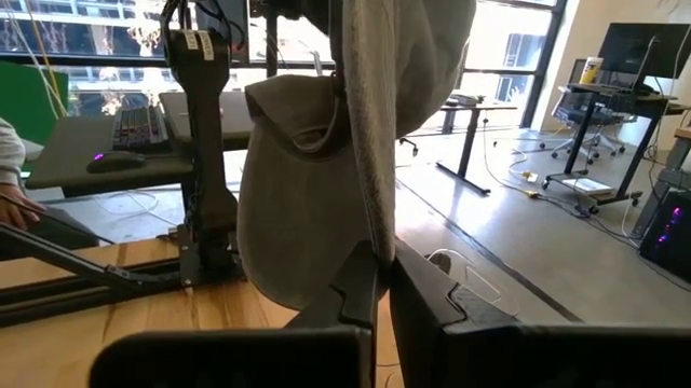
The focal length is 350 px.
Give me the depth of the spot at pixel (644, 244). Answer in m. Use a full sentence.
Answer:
The spot at pixel (644, 244) is at a depth of 2.43 meters.
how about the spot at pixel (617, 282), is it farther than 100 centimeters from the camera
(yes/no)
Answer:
Yes.
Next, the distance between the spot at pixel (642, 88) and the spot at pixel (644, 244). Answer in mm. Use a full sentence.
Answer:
The spot at pixel (642, 88) and the spot at pixel (644, 244) sit about 1241 millimeters from each other.
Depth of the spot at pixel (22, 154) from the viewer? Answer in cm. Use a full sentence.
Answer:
The camera is separated from the spot at pixel (22, 154) by 118 centimeters.
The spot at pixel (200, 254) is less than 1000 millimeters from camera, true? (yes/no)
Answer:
Yes.
